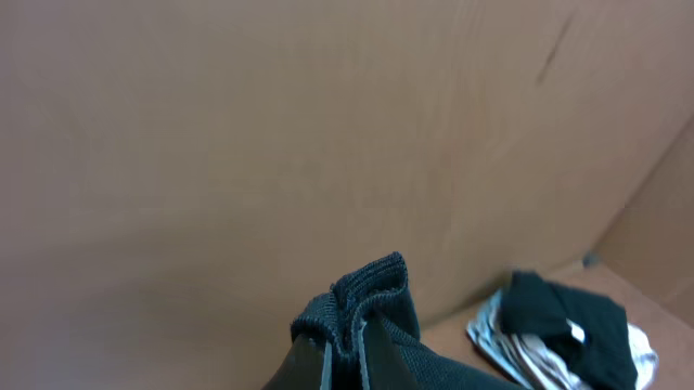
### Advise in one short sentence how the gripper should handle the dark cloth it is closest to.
Pinch a fold of the fabric firmly and lift it slowly so it doesn't slip or snag.

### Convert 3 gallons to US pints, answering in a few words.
24 US pints

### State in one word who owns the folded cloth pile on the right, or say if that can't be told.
Unknown

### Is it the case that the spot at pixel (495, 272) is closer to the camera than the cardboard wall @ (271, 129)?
no

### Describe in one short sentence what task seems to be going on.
A gripper seems to be picking up or moving pieces of cloth.

